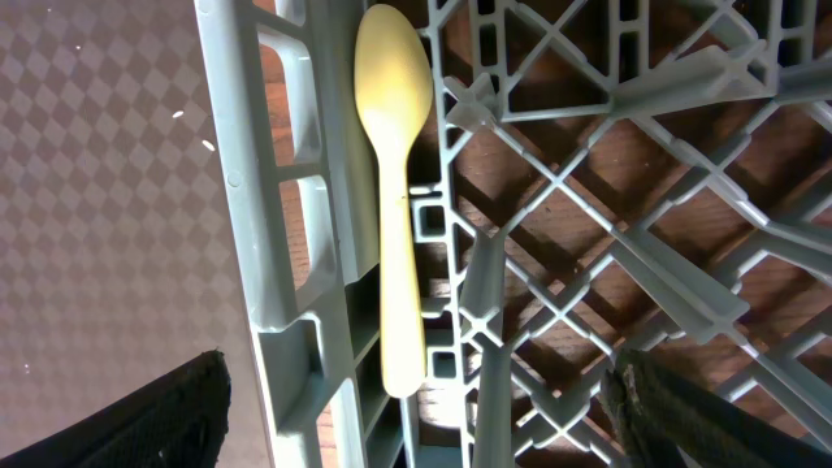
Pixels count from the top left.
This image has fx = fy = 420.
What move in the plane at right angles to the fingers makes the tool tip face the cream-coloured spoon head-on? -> You'd go 7 mm to the left and 57 mm up.
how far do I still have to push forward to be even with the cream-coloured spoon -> Approx. 87 mm.
